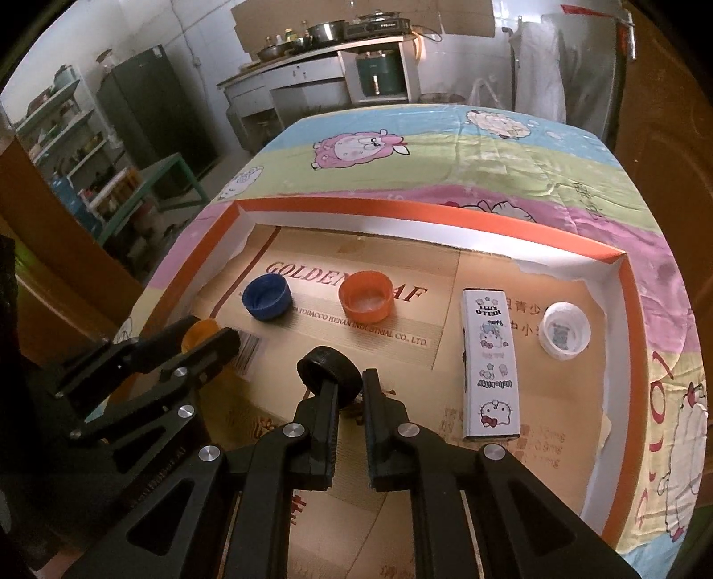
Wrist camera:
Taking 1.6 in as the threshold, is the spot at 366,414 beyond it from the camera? Yes
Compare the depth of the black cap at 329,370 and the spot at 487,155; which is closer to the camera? The black cap at 329,370
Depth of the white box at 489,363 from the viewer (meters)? Around 0.111 m
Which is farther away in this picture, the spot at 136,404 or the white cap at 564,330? The white cap at 564,330
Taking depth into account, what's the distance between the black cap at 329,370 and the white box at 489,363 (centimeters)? Around 7.1 cm
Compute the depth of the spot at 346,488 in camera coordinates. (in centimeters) Around 10.8 cm
